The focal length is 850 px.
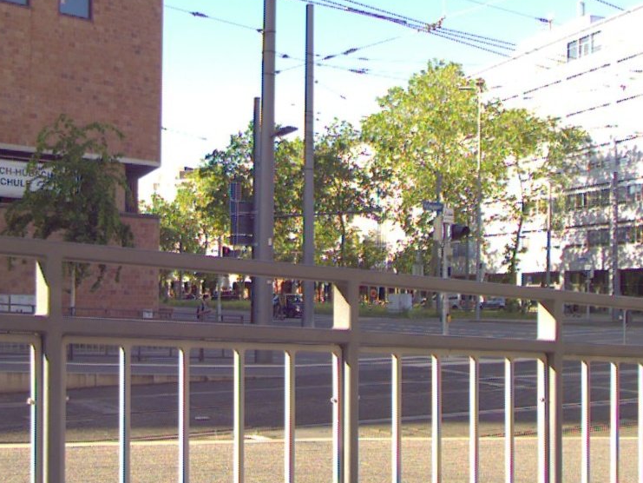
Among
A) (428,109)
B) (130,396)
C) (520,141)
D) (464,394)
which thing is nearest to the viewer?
(130,396)

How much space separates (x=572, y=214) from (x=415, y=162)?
1787 centimetres

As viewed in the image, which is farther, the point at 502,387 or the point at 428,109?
the point at 428,109

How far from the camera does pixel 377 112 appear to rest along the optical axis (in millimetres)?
72341

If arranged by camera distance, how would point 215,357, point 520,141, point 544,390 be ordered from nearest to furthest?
point 544,390, point 215,357, point 520,141

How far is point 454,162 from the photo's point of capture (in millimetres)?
66891

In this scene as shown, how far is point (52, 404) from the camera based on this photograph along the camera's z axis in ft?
31.2

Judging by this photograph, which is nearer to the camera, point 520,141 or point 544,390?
point 544,390

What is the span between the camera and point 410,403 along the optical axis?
10.8 metres

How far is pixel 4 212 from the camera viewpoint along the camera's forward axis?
81.2 ft

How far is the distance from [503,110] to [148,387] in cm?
5595

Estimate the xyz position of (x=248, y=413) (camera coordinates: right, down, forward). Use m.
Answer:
(-0.83, 1.84, 9.43)

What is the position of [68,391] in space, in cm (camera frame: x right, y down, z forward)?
(-336, 191, 1096)

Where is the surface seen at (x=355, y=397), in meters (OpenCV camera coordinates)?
(0.40, 1.94, 11.14)

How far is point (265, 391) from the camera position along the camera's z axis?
1141cm

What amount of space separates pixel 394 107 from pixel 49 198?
2009 inches

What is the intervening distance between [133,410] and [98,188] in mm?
16294

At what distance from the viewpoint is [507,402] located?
11.2m

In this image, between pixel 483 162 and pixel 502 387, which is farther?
pixel 483 162

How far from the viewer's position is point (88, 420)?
8442 mm

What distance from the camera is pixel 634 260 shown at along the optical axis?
7419 centimetres

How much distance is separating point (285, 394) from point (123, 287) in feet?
74.7

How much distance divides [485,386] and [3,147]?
2349cm
